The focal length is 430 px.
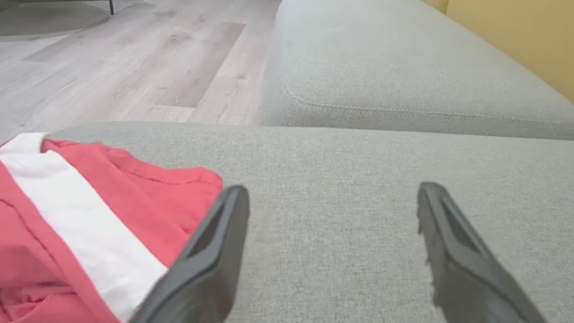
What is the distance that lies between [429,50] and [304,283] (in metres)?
0.69

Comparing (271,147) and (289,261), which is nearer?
(289,261)

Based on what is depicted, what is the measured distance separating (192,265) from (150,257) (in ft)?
0.58

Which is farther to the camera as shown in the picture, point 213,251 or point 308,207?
point 308,207

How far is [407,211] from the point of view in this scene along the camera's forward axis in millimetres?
349

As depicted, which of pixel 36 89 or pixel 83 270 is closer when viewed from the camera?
pixel 83 270

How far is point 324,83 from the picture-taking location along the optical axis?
0.70 metres

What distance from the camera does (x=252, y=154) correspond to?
43.1 centimetres

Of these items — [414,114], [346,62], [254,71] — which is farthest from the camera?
[254,71]

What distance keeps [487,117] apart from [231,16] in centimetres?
209.2

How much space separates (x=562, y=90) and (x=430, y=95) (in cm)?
35.7

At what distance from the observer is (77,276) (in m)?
0.23

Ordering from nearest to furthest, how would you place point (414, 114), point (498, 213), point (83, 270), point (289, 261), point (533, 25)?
point (83, 270) < point (289, 261) < point (498, 213) < point (414, 114) < point (533, 25)

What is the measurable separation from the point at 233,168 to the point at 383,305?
193mm

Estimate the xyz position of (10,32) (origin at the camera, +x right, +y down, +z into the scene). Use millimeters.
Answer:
(-1236, -577, 1973)

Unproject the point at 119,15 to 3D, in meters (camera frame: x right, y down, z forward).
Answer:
(-0.905, -0.795, 2.361)

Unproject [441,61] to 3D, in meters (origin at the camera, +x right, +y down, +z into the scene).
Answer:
(0.294, -0.192, 0.791)

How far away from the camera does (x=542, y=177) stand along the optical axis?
0.41 meters

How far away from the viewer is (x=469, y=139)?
0.48m

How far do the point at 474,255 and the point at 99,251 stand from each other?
0.21 m

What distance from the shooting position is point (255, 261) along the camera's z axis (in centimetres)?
30.1

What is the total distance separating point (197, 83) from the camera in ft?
5.19

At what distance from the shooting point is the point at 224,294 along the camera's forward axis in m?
0.09
